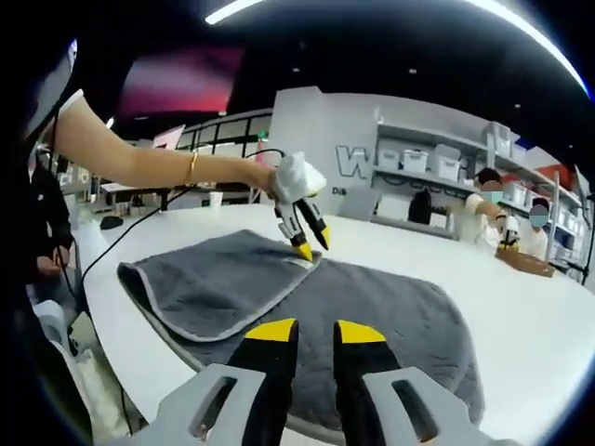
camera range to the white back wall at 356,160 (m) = 2.6
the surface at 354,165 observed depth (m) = 2.6
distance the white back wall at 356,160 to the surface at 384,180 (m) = 0.5
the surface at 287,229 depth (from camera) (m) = 0.4
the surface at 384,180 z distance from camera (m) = 2.5
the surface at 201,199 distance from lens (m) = 2.2
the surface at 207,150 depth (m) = 4.0
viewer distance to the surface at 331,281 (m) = 0.3
